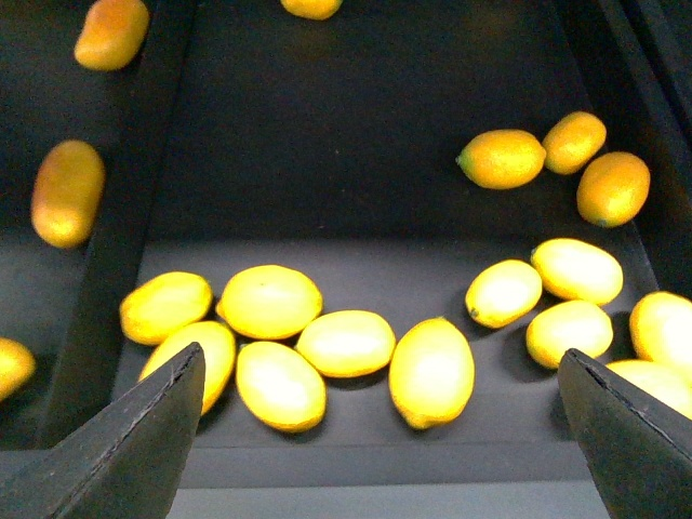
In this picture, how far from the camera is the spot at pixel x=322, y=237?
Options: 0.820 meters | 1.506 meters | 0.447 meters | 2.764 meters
0.447 meters
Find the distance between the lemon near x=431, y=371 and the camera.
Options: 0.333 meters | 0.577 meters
0.333 meters
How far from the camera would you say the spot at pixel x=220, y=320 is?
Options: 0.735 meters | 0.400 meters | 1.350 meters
0.400 meters
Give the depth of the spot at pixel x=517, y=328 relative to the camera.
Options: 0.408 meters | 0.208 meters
0.408 meters
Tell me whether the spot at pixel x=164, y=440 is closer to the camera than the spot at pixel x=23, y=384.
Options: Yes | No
Yes
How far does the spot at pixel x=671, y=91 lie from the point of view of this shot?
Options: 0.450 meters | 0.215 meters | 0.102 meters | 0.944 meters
0.450 meters
